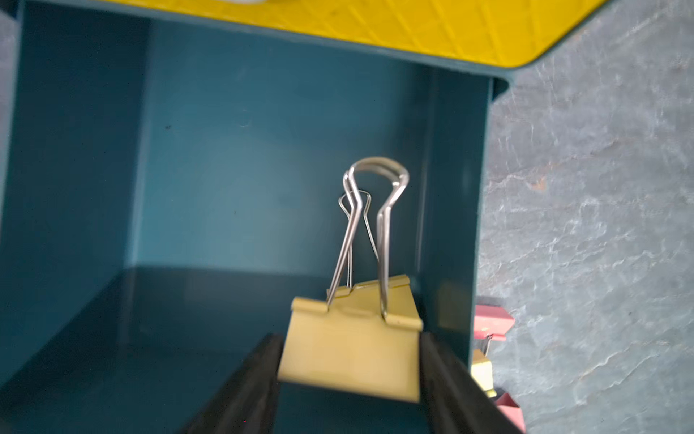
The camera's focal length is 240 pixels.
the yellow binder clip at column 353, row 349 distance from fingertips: 0.9cm.
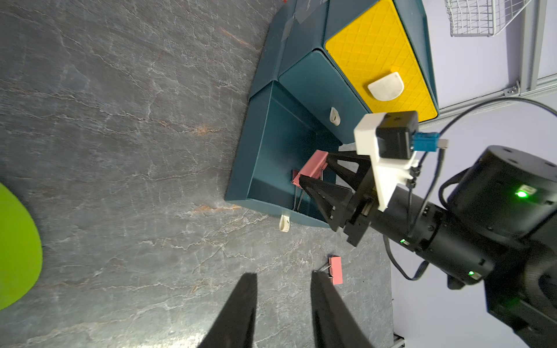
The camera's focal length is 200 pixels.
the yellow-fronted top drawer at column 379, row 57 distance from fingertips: 23.5cm.
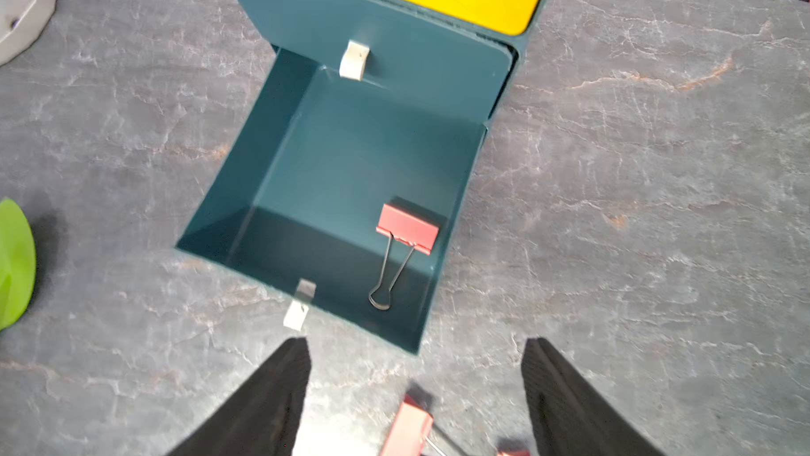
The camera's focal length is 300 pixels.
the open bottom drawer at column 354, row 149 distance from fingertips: 22.3cm.
